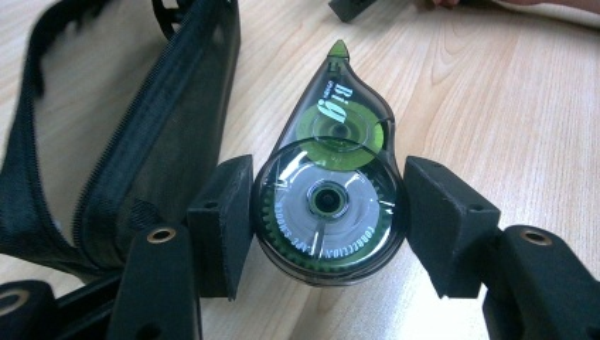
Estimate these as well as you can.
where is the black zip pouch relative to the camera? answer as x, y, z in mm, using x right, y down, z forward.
(-66, -4, 107)
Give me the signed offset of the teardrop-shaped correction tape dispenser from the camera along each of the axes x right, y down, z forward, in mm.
(9, 10, 93)
